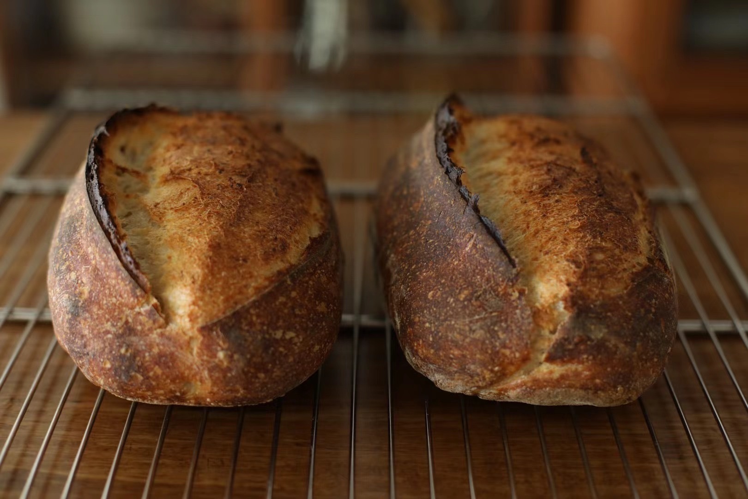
<question>How wide does the baked bread loaf at x=523, y=263 measure in cm?</question>
<answer>Approximately 12.9 cm.</answer>
